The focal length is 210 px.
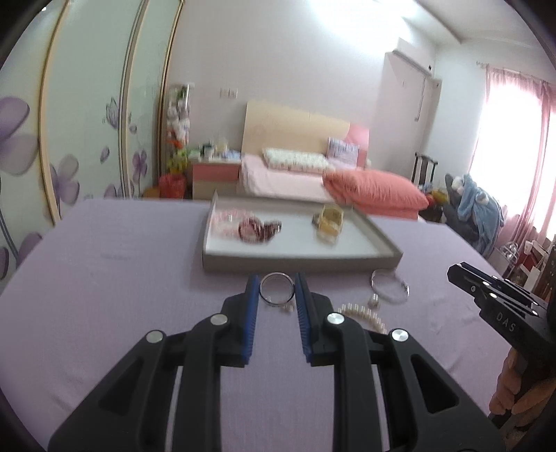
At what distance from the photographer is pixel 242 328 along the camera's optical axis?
7.1 centimetres

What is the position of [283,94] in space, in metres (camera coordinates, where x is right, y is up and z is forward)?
(0.072, 1.396, 1.937)

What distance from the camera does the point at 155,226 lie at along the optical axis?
33.9cm

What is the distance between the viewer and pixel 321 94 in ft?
6.574

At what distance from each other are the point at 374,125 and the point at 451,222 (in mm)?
1506

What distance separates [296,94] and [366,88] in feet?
2.999

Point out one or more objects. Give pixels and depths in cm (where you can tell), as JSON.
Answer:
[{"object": "dark red bead bracelet", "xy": [259, 227]}, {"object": "yellow watch", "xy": [330, 220]}, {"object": "pearl bracelet", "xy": [365, 313]}, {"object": "nightstand", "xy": [215, 174], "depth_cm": 188.6}, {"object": "purple-covered table", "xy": [104, 295], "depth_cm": 19.1}, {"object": "silver ring", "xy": [277, 289]}]

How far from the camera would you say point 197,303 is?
0.225 metres

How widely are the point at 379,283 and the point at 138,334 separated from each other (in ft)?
1.115

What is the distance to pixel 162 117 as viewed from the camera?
170.7 cm

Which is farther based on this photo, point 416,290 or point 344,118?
point 344,118

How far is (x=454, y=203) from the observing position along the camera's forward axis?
162.9 cm

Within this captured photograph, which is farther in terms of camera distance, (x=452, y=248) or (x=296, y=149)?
(x=296, y=149)

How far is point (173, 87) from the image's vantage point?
1559 mm

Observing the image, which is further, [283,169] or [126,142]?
[283,169]

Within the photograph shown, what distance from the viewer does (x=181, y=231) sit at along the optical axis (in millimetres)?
344

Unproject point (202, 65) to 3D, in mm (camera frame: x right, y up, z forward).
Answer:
(-749, 1625, 1596)

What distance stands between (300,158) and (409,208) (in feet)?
3.669
